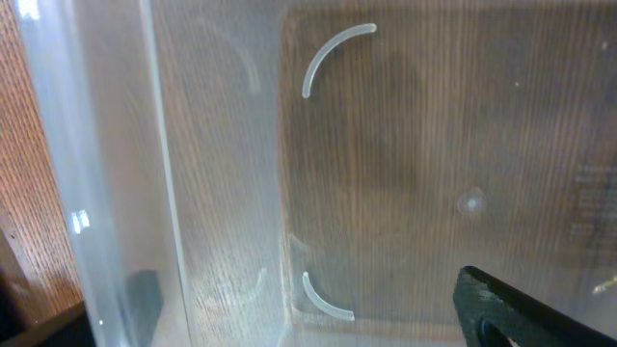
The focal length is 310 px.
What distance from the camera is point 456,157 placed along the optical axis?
13.8 cm

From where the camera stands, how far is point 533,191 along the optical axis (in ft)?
0.459

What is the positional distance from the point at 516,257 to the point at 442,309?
0.046 metres

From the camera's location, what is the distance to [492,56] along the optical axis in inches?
4.83

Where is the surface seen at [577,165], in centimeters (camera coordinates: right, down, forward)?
(11.6, -0.4, 13.4)

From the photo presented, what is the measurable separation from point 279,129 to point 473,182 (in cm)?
9.1

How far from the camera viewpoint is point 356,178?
14.5 centimetres

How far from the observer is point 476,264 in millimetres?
155

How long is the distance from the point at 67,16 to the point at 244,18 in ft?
0.252

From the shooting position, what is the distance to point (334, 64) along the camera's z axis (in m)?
0.129

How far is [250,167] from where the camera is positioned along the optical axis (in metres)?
0.148

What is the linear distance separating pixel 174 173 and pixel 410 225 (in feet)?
0.385

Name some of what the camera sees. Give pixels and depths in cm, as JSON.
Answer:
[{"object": "container", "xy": [405, 145], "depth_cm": 13.8}]

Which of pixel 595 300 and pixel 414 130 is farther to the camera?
pixel 595 300

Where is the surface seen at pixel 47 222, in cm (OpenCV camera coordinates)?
(-14.3, 2.6, 16.9)

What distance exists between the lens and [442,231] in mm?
151

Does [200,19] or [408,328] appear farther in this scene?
[408,328]

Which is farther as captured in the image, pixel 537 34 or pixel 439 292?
pixel 439 292
